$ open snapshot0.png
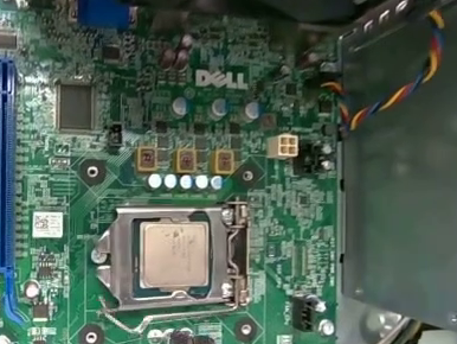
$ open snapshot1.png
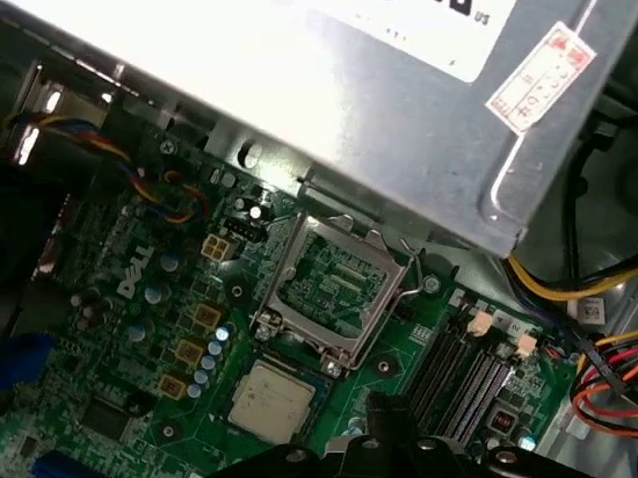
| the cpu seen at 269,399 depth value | 20.7 centimeters. |
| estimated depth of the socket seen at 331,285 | 20.8 centimeters. |
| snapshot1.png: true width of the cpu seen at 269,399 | 3.4 centimeters. |
